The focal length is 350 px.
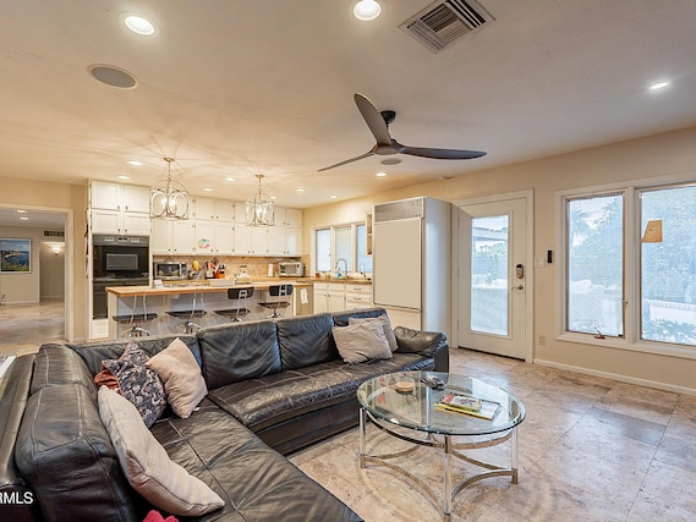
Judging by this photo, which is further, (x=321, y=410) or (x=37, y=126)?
(x=37, y=126)

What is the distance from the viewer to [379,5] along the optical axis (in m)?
1.77

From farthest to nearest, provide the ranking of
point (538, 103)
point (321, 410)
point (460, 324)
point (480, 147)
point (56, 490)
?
point (460, 324) → point (480, 147) → point (538, 103) → point (321, 410) → point (56, 490)

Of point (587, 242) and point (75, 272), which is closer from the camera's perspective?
point (587, 242)

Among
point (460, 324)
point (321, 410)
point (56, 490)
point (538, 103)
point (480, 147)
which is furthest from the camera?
point (460, 324)

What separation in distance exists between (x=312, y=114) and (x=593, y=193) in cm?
332

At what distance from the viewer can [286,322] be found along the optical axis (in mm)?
3025

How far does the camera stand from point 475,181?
5.12m

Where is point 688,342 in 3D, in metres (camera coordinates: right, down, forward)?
(3.39, 0.82, 3.63)

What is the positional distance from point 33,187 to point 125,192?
1.28 meters

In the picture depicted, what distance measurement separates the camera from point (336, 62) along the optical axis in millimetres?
2296

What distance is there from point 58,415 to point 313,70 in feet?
7.58

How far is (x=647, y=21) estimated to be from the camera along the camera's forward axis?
77.7 inches

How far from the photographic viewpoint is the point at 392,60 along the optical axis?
2.28 meters

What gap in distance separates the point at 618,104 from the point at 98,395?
4.09 m

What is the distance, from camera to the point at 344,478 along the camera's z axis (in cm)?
207

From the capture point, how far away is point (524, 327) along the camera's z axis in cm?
465

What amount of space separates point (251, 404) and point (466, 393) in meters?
1.36

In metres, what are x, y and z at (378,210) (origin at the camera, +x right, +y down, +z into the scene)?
(0.48, -0.80, 5.63)

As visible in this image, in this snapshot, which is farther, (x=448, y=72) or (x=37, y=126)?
(x=37, y=126)

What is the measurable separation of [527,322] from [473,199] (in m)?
1.81

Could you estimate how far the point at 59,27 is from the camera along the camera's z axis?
1899mm

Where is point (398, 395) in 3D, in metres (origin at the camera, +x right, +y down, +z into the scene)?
(0.32, 0.85, 2.24)
